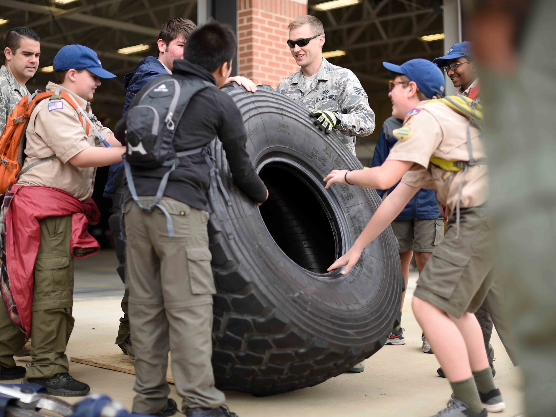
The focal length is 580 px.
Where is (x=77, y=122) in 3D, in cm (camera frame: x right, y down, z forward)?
(-94, -41, 272)

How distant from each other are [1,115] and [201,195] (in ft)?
6.70

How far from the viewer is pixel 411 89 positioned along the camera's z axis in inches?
100

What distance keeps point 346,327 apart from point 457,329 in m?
0.47

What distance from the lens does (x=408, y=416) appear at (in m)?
2.44

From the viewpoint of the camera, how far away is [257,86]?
10.5ft

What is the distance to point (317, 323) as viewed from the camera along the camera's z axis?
94.3 inches

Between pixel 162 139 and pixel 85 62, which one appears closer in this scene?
pixel 162 139

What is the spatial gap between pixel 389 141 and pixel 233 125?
2276mm

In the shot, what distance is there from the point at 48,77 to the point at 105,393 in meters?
17.1

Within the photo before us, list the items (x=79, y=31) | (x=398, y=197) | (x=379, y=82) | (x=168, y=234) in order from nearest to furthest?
(x=168, y=234)
(x=398, y=197)
(x=79, y=31)
(x=379, y=82)

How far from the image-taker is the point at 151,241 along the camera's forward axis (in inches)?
85.5

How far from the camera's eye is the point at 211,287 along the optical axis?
84.2 inches

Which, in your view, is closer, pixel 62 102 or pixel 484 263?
pixel 484 263

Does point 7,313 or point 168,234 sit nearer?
point 168,234

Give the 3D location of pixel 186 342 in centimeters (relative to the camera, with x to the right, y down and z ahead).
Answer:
(-33, 49, 210)

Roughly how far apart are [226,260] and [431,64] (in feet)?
3.99

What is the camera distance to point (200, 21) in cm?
672

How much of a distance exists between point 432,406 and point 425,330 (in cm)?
51

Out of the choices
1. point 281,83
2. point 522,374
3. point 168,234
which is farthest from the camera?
point 281,83

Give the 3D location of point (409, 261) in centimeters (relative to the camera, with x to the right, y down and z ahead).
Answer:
(97, 39, 426)

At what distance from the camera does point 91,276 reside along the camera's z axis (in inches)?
354

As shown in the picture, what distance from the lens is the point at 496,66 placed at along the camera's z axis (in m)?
0.82
